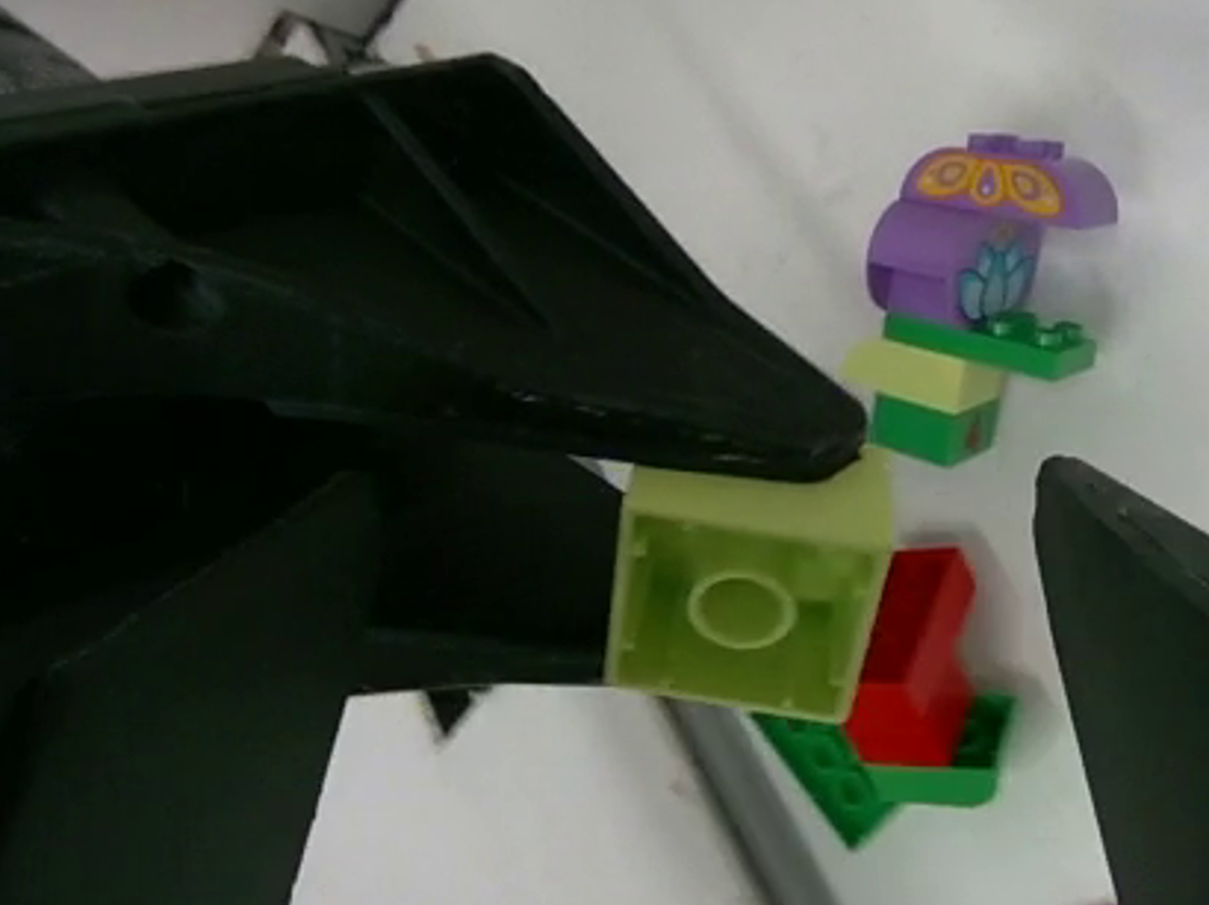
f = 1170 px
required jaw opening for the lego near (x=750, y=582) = 1.2 inches
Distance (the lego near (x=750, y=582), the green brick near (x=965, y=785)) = 10.4 inches
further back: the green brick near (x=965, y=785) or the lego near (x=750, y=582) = the green brick
